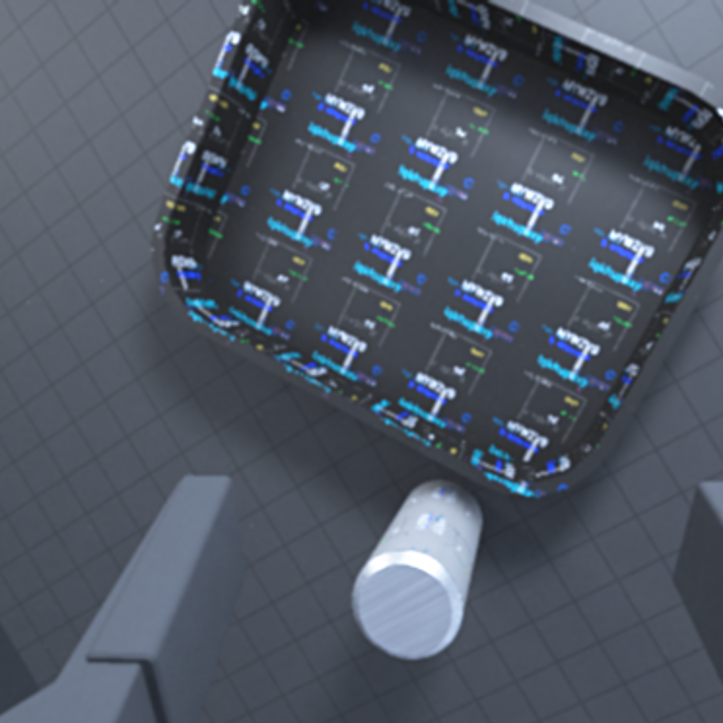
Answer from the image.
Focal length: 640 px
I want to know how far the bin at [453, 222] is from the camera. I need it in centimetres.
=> 40.4cm.
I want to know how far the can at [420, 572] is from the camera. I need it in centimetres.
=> 29.4cm.
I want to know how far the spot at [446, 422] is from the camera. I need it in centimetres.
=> 41.9cm.
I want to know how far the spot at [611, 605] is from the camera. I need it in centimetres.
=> 41.4cm.
